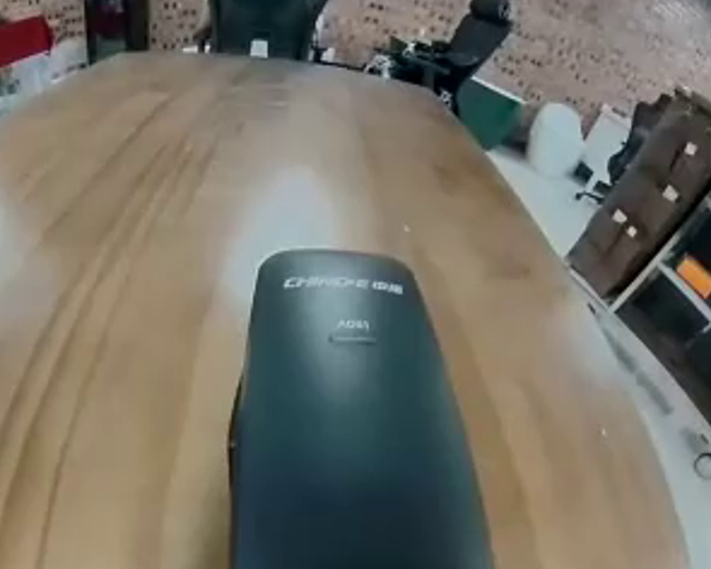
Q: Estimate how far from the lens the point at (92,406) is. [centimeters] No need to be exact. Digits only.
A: 10
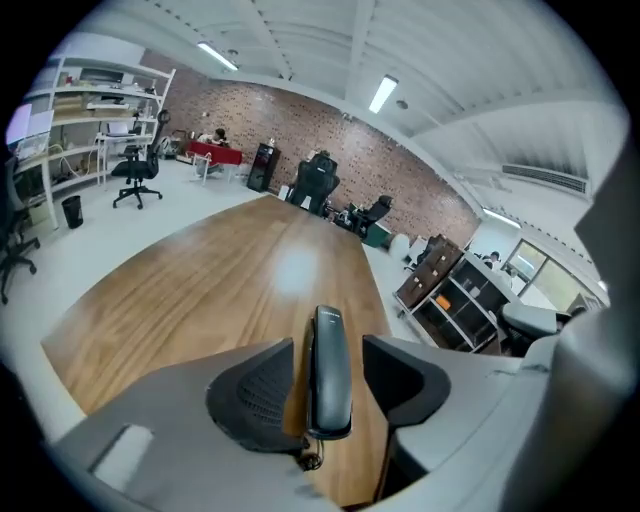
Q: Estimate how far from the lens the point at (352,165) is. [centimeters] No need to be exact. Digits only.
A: 275
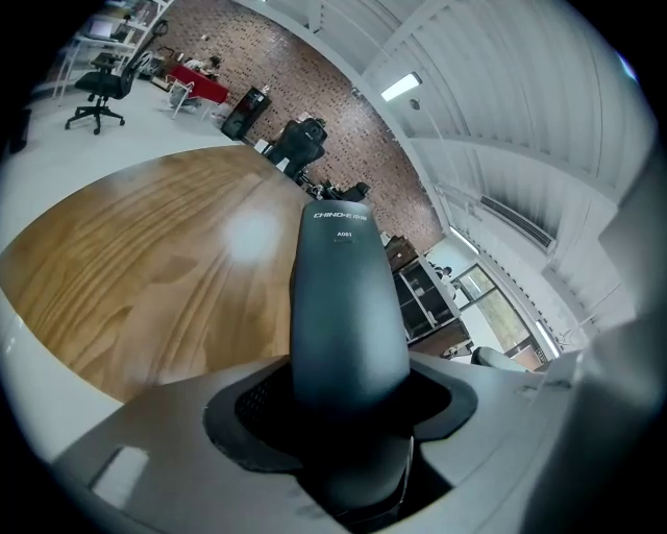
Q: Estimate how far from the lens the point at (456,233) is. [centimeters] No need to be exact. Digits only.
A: 325
